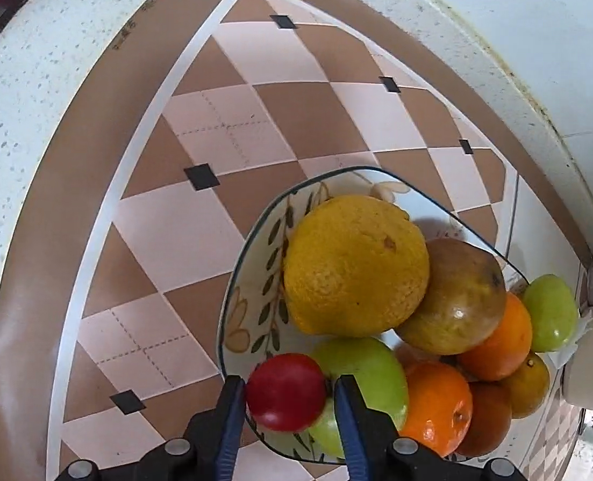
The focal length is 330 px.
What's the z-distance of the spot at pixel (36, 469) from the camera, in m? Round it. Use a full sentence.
The camera sees the spot at pixel (36, 469) at a depth of 0.11 m.

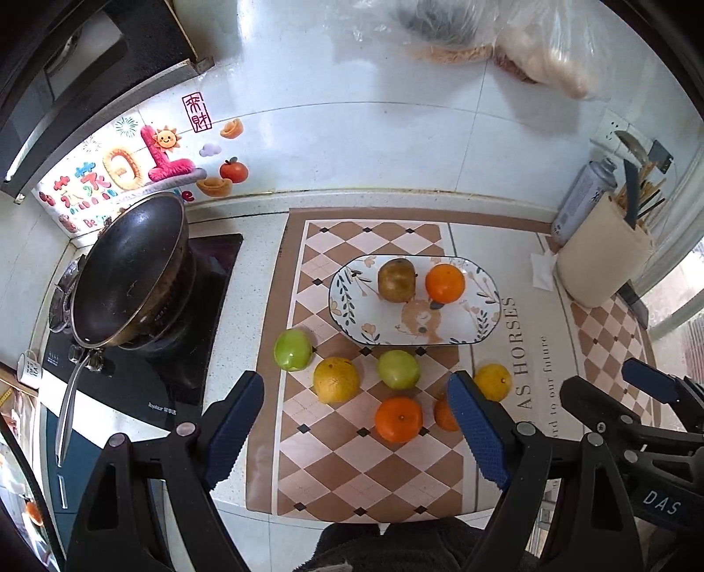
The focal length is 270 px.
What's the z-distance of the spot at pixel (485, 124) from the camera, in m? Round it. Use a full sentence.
The camera sees the spot at pixel (485, 124) at a depth of 0.35 m.

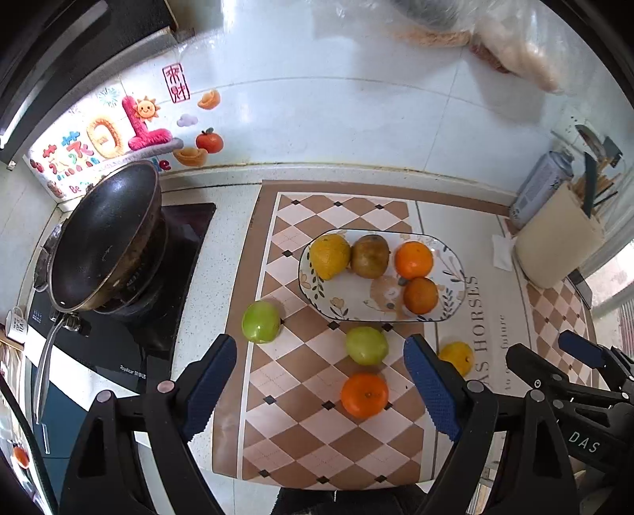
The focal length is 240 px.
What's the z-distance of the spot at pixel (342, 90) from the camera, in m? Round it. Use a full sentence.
The camera sees the spot at pixel (342, 90) at a depth of 0.31 m.

